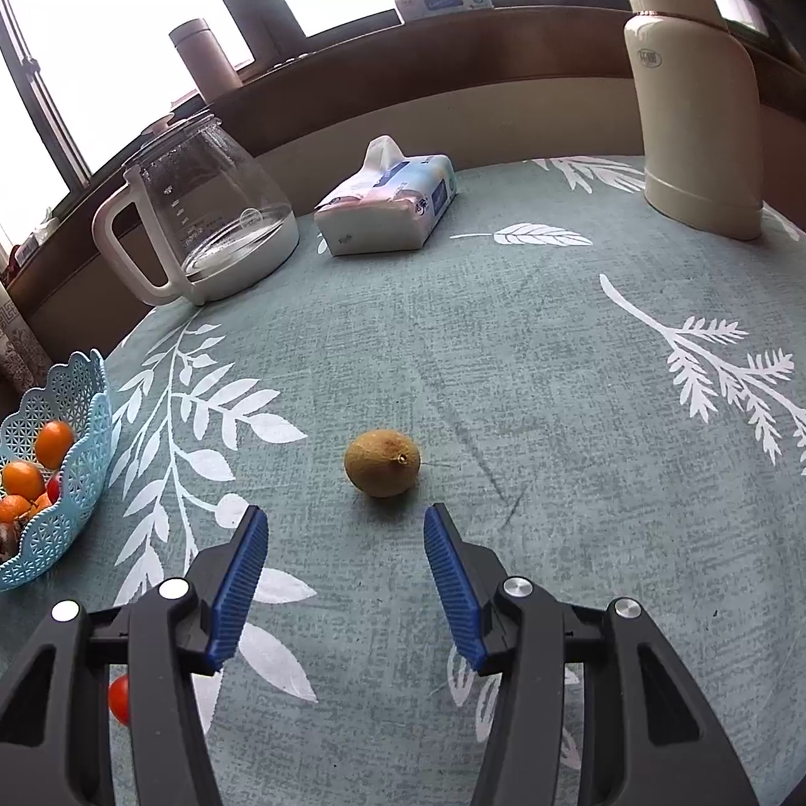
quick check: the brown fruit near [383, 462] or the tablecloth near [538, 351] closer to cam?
brown fruit
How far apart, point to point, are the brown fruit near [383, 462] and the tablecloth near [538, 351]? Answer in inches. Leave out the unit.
4
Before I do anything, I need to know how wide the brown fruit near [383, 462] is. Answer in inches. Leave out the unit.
1
